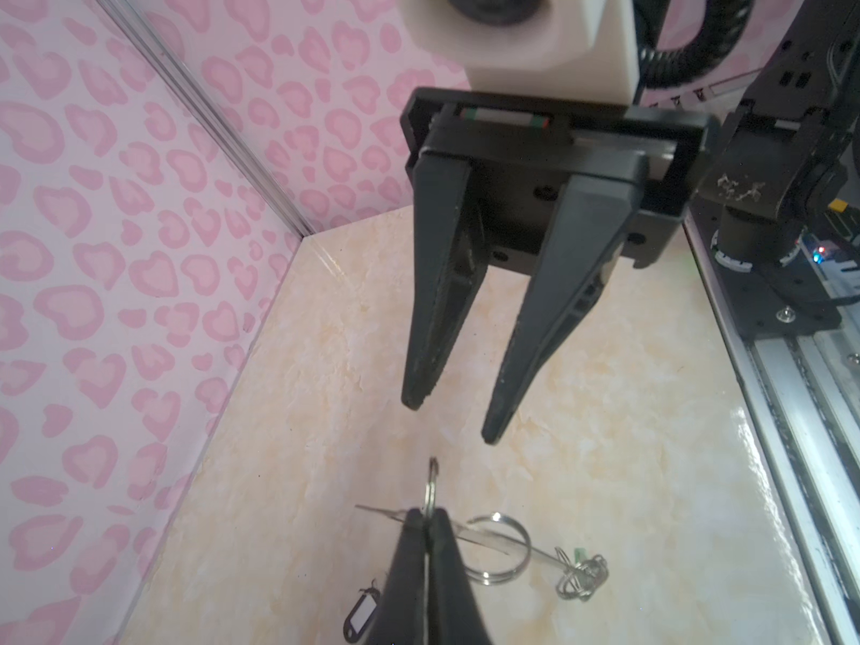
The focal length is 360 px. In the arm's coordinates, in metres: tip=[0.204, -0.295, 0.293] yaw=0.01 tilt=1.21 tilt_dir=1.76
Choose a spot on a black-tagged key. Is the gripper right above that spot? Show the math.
Black-tagged key: at (360, 614)
Spot straight below the gripper: (570, 609)
Error right in the picture ≈ -0.197 m
Error up in the picture ≈ 0.004 m
Picture right, in the arm's axes = (cos(yaw), sin(yaw)) = (cos(0.01), sin(0.01)) = (1.000, 0.010)
Picture up, in the arm's axes = (-sin(yaw), cos(yaw)) = (-0.010, 1.000)
Move = error right × picture right + error up × picture up = -0.197 × (1.000, 0.010) + 0.004 × (-0.010, 1.000) = (-0.197, 0.002) m
New position = tip + move = (0.204, -0.295) + (-0.197, 0.002) = (0.007, -0.293) m
Length of the move = √((-0.197)² + 0.002²) = 0.197 m
Lined up (within 0.02 m)? 0.197 ≥ 0.02, so no
